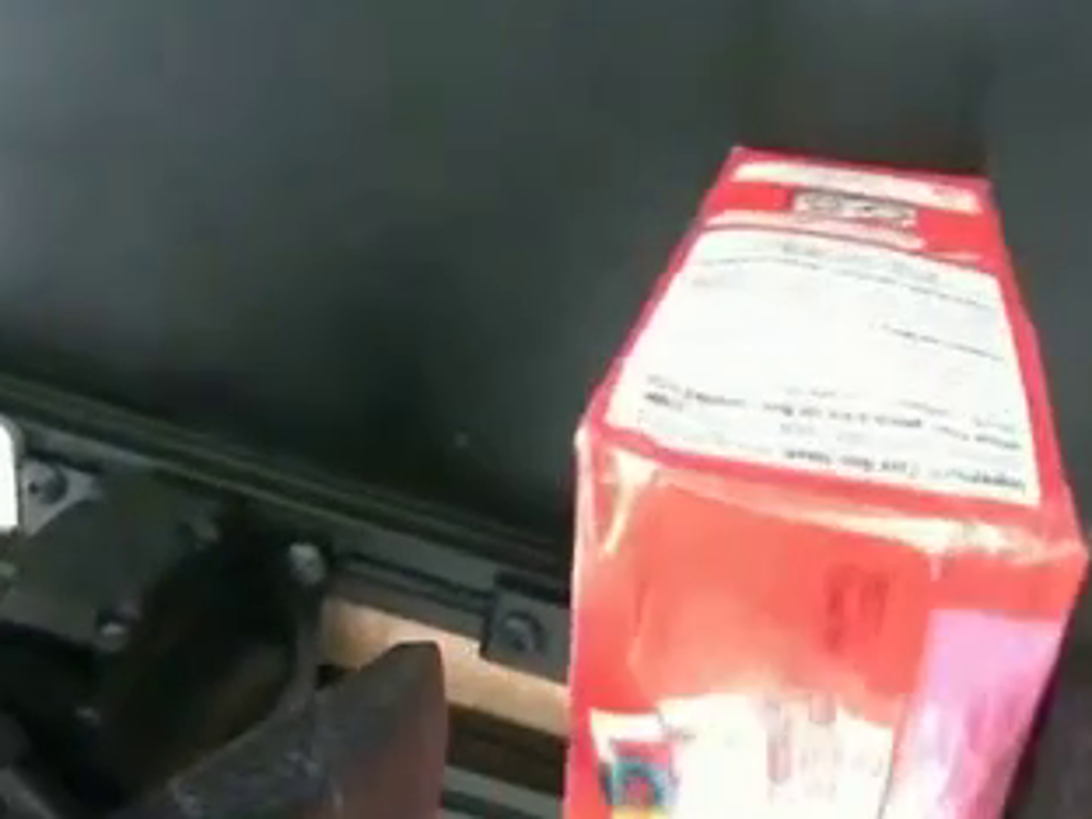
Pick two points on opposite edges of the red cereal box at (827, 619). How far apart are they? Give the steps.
Actual size ≈ 3.7 cm
Opposite edges: (574, 587), (1057, 648)
Size in pixels = √((1057 − 574)² + (648 − 587)²) = 487 px
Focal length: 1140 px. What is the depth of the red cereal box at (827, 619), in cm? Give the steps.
Distance = focal length × actual size ÷ size in pixels = 1140 × 3.7 ÷ 487 = 8.7 cm
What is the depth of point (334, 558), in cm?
22.2
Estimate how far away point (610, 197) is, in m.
0.195
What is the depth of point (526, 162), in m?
0.194
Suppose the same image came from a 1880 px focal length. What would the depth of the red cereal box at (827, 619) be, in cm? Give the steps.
Distance = focal length × actual size ÷ size in pixels = 1880 × 3.7 ÷ 487 = 14.3 cm
